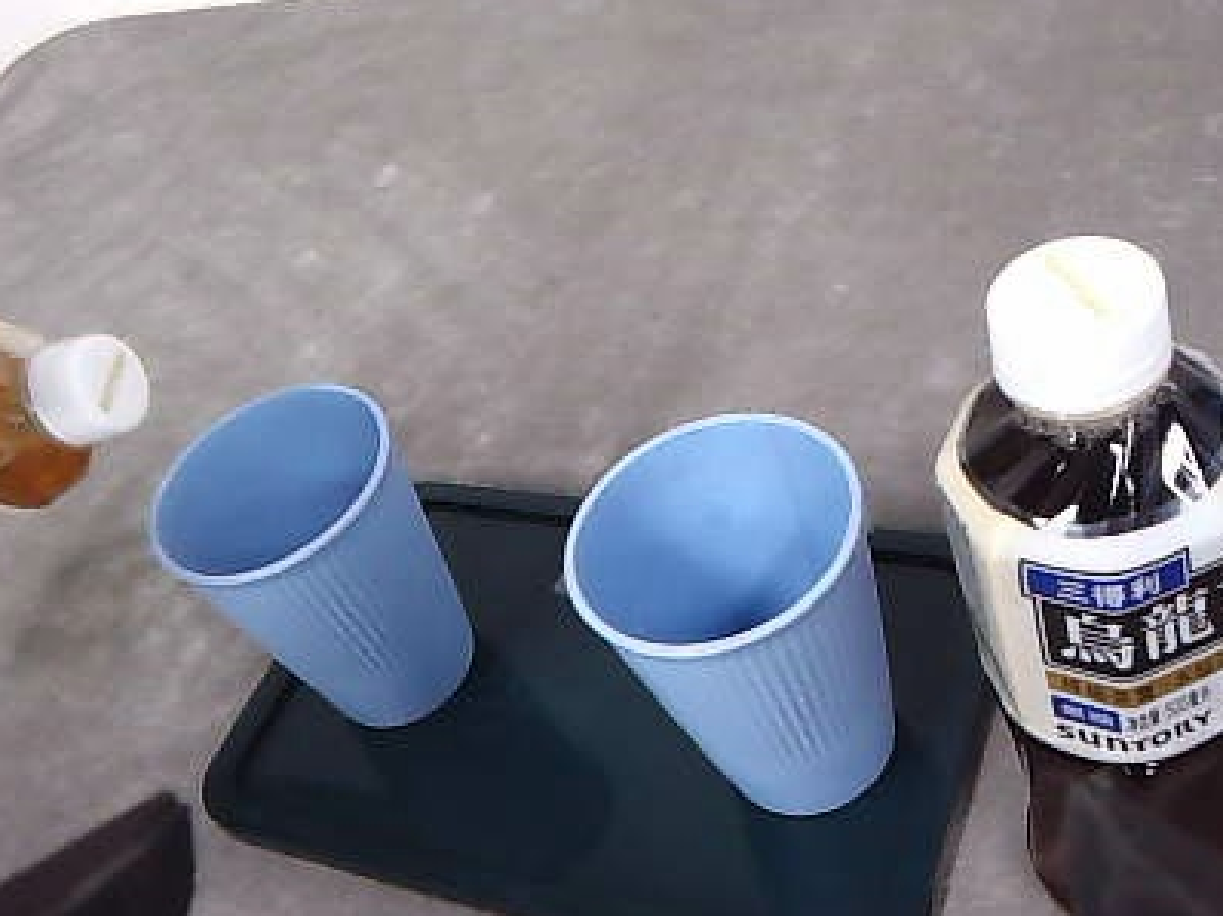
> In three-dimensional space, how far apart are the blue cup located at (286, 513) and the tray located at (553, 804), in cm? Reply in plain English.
The vector from the blue cup located at (286, 513) to the tray located at (553, 804) has a length of 13.6 centimetres.
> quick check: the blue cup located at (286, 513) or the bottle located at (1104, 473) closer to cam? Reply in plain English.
Comparing how far the blue cup located at (286, 513) and the bottle located at (1104, 473) are from the camera, the nearer is the bottle.
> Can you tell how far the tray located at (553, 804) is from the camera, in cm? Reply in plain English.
The camera sees the tray located at (553, 804) at a depth of 45.0 centimetres.
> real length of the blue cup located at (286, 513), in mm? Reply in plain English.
The estimate for the length of the blue cup located at (286, 513) is 119 millimetres.
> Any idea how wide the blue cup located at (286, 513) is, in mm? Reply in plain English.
The width of the blue cup located at (286, 513) is 71 millimetres.
